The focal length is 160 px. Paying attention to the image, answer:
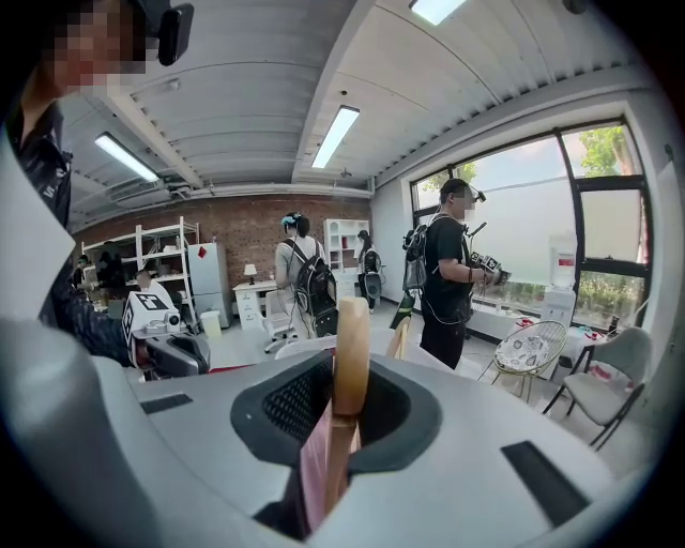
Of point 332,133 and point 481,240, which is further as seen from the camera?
point 481,240

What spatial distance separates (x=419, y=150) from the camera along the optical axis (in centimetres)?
224.1

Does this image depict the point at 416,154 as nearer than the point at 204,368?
No

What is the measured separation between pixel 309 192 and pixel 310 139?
1279 millimetres

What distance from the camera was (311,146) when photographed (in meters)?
2.189

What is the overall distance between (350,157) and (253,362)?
3.608 meters

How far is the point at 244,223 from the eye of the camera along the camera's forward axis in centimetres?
309.1

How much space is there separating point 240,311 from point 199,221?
2151 mm

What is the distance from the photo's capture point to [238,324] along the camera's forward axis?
280.9 centimetres

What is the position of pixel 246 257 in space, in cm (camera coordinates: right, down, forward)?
(-196.5, -34.3, 318.7)

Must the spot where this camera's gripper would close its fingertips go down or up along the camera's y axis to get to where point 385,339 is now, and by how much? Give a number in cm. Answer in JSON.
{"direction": "down", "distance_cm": 9.9}

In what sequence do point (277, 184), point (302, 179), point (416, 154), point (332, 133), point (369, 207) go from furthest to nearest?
point (369, 207) > point (302, 179) > point (277, 184) > point (416, 154) > point (332, 133)

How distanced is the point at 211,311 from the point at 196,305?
389mm

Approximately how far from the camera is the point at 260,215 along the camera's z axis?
3.199 meters

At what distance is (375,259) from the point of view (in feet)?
9.450

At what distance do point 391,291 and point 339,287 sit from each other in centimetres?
133.5

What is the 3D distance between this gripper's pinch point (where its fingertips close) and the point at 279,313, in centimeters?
183.9

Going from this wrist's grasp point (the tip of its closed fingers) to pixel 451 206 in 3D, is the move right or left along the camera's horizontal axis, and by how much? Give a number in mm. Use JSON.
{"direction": "right", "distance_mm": 650}

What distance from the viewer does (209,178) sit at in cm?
251.6

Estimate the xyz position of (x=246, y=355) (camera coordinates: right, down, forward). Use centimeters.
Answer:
(-123.9, 110.7, 187.9)

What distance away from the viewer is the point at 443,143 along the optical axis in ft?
5.902

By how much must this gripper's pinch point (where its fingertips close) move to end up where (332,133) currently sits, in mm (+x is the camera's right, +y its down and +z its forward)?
(-69, -1645, 1401)

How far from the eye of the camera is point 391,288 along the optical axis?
372.1 centimetres

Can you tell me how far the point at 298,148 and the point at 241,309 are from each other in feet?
9.153

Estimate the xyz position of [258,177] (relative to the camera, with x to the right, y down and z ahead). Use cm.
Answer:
(-172.9, -207.2, 298.8)

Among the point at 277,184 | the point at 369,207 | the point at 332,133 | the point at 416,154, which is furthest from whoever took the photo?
the point at 369,207

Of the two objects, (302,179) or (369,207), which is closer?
(302,179)
